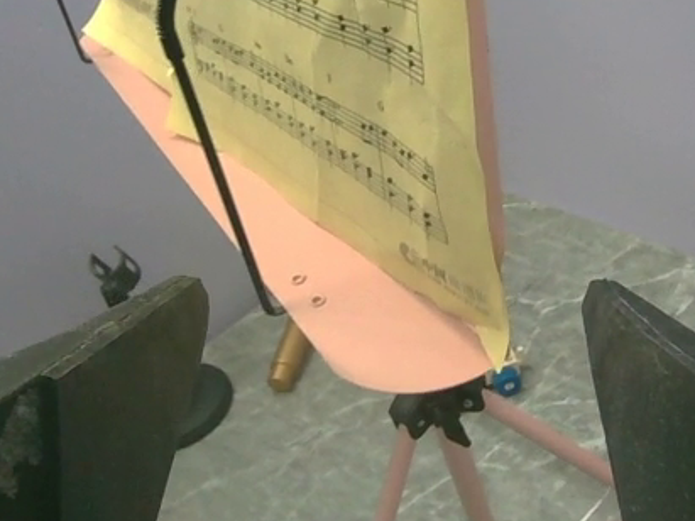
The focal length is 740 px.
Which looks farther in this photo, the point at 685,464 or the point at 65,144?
the point at 65,144

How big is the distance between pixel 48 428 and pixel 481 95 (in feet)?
0.310

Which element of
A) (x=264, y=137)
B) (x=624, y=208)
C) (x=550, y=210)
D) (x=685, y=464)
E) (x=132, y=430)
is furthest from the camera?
(x=550, y=210)

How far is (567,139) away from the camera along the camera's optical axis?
861 millimetres

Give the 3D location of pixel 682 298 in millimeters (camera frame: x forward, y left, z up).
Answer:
(759, -359, -41)

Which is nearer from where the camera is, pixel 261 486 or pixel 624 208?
pixel 261 486

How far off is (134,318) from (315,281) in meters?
0.105

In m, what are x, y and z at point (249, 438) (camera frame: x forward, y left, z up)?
(0.809, 0.101, -0.187)

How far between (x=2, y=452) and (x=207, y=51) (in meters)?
0.220

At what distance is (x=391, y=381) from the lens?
0.602ft

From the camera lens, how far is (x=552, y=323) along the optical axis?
79.2cm

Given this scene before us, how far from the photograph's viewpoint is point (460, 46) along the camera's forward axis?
0.136 m

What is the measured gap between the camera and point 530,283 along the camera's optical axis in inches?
33.45

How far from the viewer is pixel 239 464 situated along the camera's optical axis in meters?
0.786

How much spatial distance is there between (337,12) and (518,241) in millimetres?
772

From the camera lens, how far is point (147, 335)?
4.85 inches

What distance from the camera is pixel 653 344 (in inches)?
4.03

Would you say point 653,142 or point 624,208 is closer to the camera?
point 653,142

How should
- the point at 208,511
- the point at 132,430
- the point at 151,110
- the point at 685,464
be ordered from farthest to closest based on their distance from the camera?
the point at 208,511, the point at 151,110, the point at 132,430, the point at 685,464

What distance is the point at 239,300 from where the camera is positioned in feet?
3.312

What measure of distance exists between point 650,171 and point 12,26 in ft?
2.233

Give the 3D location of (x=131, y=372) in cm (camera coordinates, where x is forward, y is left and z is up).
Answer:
(11.7, 3.3, -1.7)

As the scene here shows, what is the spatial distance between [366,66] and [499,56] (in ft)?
2.470
